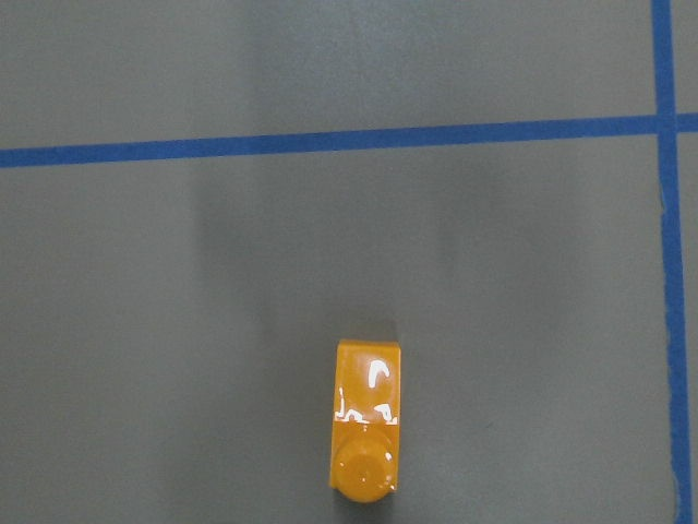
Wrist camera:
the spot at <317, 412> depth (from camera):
0.268 m.
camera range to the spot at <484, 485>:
0.265 m.
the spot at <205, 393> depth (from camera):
0.271 m.
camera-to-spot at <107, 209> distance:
0.273 m.
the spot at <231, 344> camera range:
0.270 m.
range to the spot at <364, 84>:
0.268 m.
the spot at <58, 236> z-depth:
0.274 m.
